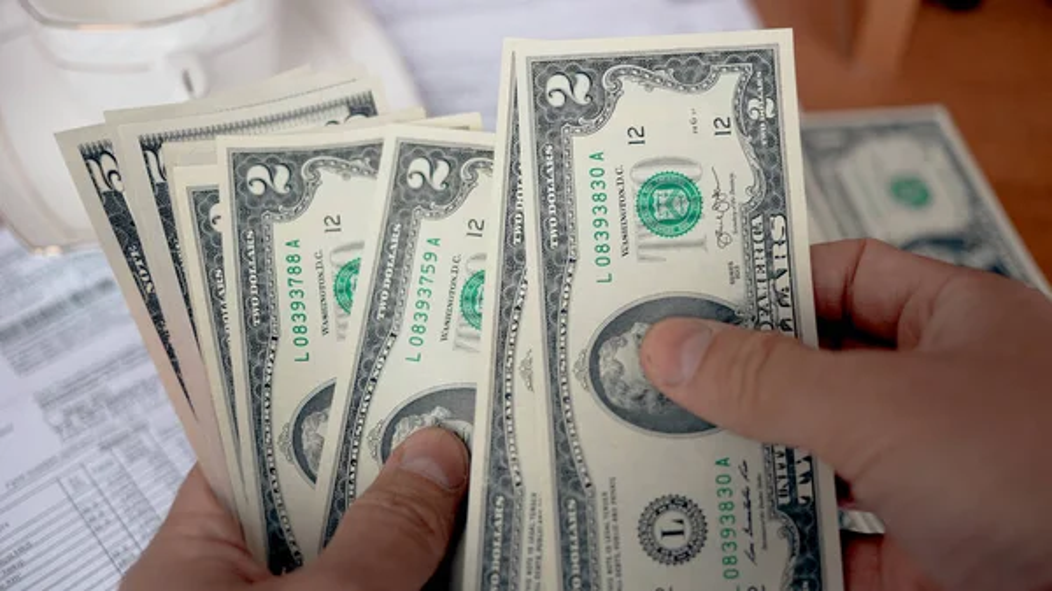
The depth of the us dollar bill at (291, 311) is 30.8 centimetres.
